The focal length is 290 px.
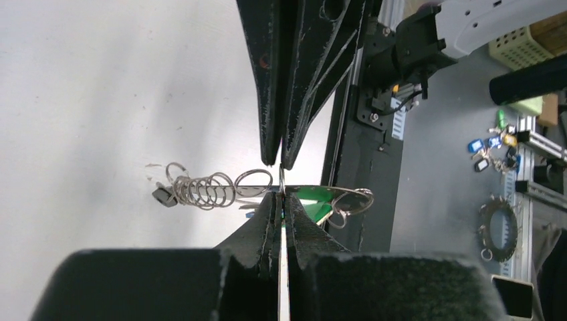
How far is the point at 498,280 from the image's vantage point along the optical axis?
60.4cm

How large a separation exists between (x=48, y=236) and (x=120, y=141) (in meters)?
0.120

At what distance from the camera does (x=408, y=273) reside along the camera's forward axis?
0.032m

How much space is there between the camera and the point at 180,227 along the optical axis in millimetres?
353

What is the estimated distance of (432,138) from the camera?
57.3 centimetres

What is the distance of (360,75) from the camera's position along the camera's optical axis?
50.4 centimetres

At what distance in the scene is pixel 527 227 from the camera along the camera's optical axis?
690 mm

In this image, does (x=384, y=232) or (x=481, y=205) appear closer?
(x=384, y=232)

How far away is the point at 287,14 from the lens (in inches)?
4.63

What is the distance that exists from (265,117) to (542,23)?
0.752 m

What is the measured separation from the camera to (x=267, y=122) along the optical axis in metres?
0.146

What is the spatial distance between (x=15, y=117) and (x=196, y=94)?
0.612ft

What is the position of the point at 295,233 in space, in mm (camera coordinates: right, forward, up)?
(3, 90, -22)

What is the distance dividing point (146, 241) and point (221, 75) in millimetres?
230

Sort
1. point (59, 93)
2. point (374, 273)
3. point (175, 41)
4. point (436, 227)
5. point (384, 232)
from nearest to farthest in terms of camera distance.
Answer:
1. point (374, 273)
2. point (59, 93)
3. point (175, 41)
4. point (384, 232)
5. point (436, 227)

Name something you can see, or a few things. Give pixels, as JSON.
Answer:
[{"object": "green key", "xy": [313, 198]}, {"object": "linked rings", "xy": [204, 190]}]

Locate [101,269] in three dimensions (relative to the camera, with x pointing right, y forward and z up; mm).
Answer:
(-21, 32, -12)

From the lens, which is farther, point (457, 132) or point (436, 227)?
point (457, 132)
